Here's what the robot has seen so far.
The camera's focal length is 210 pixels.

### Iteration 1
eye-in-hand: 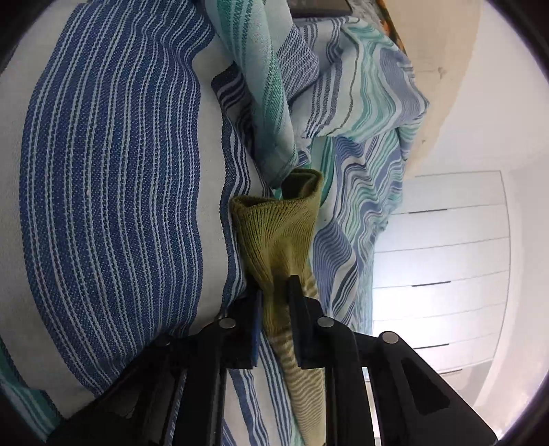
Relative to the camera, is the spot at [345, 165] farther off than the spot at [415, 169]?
nope
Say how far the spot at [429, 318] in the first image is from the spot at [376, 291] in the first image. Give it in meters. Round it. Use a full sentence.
distance from the spot at [429, 318] in the first image to the spot at [376, 291] in the first image is roughly 0.8 m

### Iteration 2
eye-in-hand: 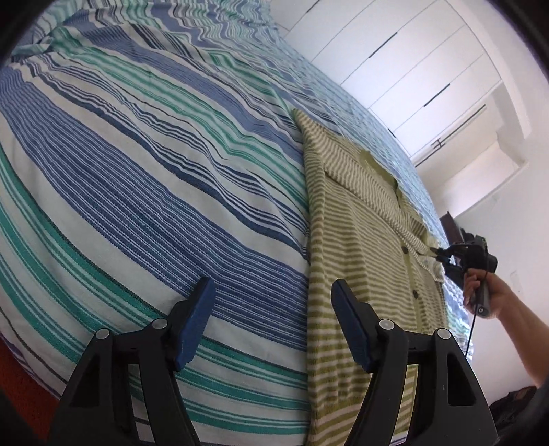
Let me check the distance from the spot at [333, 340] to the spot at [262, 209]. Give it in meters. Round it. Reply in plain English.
Straight-line distance, the spot at [333, 340] to the spot at [262, 209]: 0.1 m.
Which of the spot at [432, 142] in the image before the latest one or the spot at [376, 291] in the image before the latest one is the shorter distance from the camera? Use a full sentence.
When the spot at [432, 142] in the image before the latest one and the spot at [376, 291] in the image before the latest one are compared by distance to the camera, the closer is the spot at [432, 142] in the image before the latest one.

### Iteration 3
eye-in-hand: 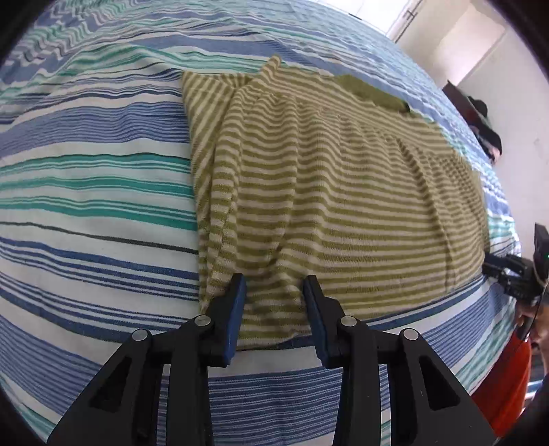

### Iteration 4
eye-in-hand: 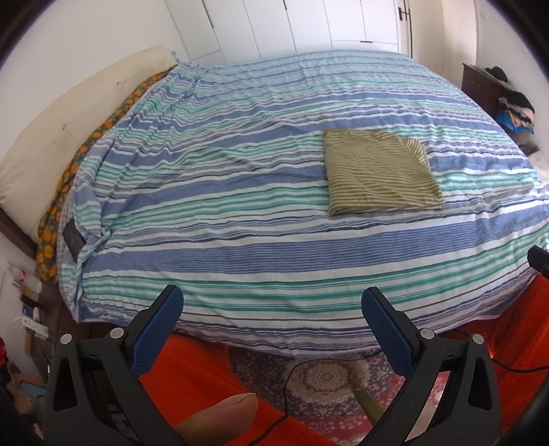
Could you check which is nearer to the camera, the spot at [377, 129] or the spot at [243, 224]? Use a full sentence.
Between the spot at [377, 129] and the spot at [243, 224], the lens is nearest to the spot at [243, 224].
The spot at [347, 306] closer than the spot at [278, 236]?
yep
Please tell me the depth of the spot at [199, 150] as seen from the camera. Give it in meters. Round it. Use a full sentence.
The camera is separated from the spot at [199, 150] by 0.6 m.
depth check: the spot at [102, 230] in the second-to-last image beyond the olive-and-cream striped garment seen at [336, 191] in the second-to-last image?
nope
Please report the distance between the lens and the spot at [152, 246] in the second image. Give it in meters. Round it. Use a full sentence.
The spot at [152, 246] in the second image has a depth from the camera of 0.1 m.
